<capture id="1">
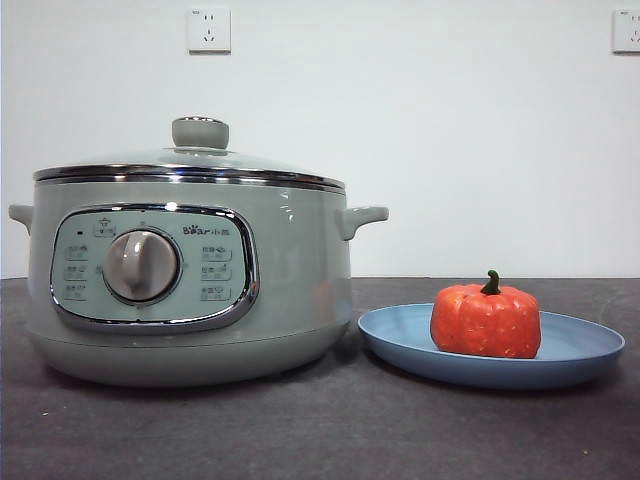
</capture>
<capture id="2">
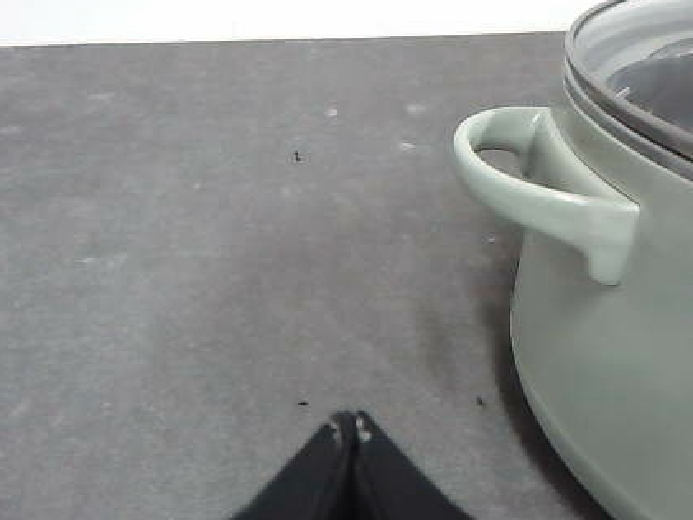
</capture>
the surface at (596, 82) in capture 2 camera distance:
21.5 cm.
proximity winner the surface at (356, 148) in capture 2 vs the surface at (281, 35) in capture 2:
The surface at (356, 148) in capture 2.
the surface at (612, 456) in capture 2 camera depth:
22.6 cm.
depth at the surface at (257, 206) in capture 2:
45.3 cm.
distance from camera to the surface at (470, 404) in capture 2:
30.7 cm.
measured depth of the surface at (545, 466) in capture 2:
27.8 cm.
